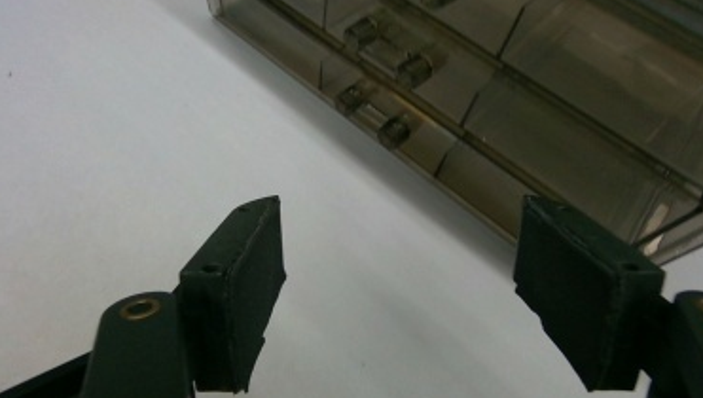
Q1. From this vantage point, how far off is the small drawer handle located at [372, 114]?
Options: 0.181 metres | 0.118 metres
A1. 0.181 metres

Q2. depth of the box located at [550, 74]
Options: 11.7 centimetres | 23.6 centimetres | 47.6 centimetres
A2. 11.7 centimetres

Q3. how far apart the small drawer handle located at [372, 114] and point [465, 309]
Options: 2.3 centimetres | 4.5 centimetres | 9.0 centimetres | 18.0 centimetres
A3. 9.0 centimetres

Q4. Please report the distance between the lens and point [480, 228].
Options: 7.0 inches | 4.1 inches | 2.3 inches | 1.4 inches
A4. 7.0 inches

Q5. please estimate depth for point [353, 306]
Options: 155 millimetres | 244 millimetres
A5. 155 millimetres

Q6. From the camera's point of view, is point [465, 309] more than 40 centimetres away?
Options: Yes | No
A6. No

